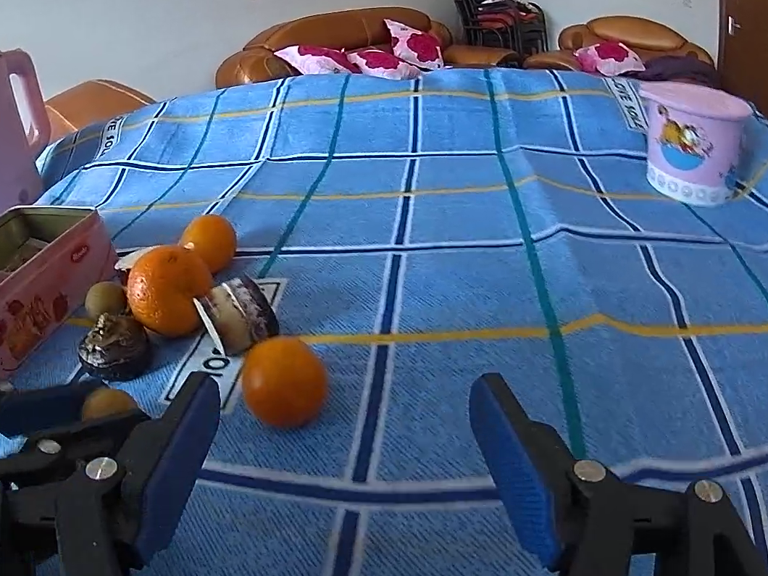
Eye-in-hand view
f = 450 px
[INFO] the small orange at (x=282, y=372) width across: 1.3 inches
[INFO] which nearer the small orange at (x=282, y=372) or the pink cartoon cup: The small orange
